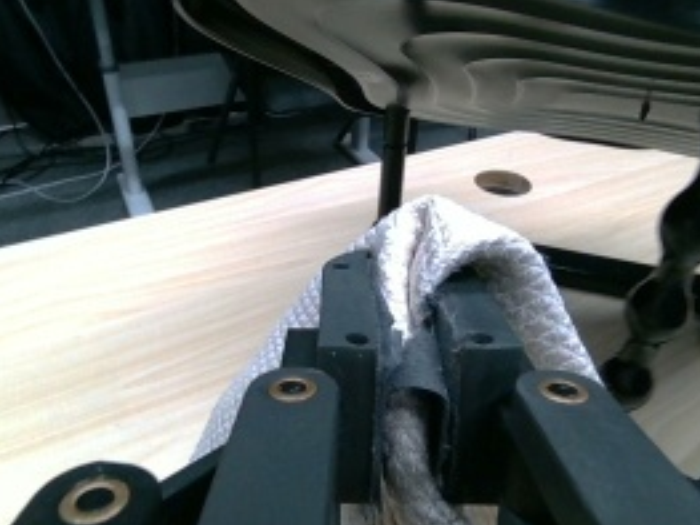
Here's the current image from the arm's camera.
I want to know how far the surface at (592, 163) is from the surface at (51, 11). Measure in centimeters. 168.8
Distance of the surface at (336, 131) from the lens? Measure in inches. 84.3
